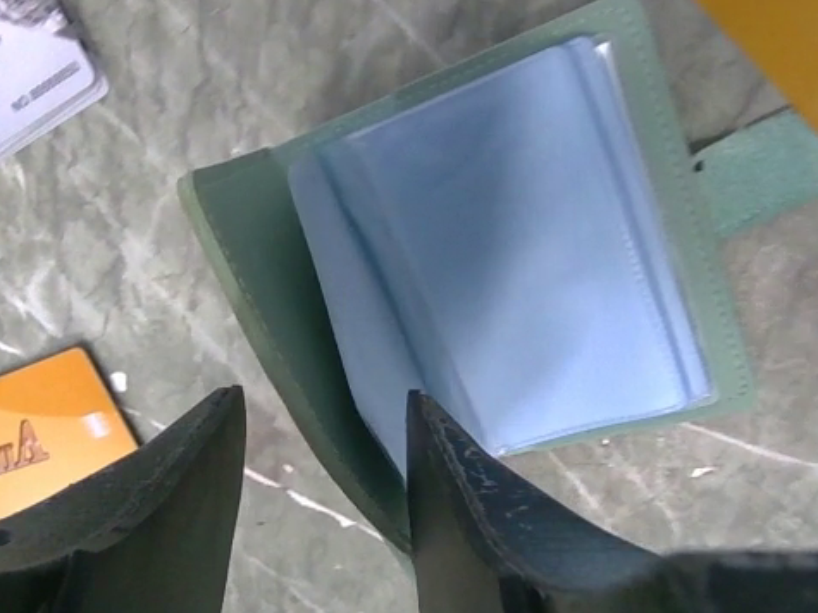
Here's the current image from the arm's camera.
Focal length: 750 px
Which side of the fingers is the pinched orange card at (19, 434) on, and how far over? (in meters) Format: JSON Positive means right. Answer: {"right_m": -0.11}
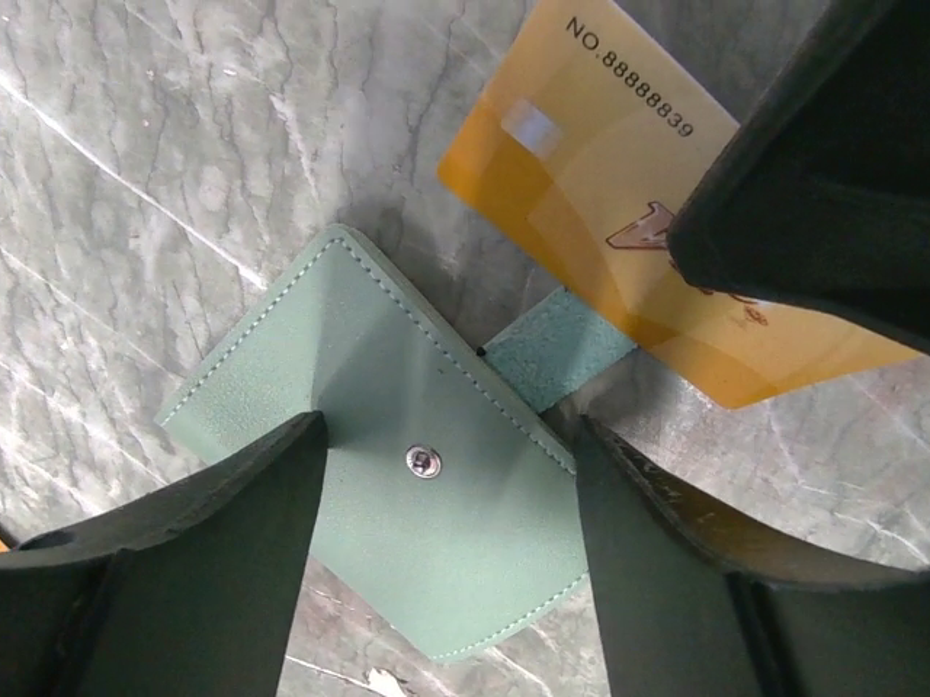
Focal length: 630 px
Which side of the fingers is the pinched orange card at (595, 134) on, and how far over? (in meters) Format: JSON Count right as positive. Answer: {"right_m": 0.03}
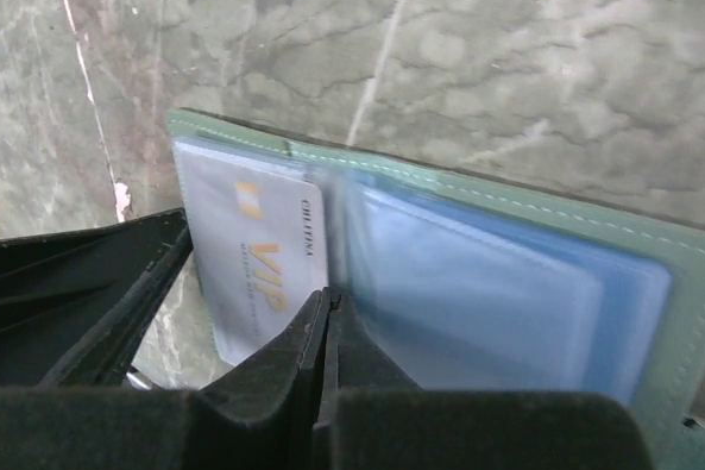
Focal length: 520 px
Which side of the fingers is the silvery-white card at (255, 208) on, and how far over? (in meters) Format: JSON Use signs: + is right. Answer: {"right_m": -0.02}
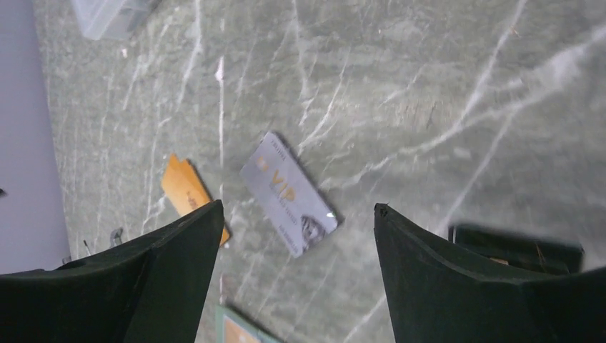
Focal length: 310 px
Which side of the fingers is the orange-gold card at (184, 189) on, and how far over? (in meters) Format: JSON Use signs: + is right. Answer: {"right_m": -0.13}
